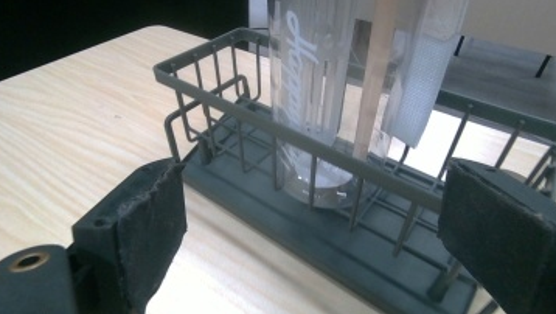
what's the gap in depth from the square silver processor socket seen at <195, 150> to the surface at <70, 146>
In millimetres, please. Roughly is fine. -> Square silver processor socket not found
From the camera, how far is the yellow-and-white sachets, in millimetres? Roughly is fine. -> Yellow-and-white sachets not visible
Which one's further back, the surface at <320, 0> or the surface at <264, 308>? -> The surface at <264, 308>
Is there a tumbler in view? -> Yes
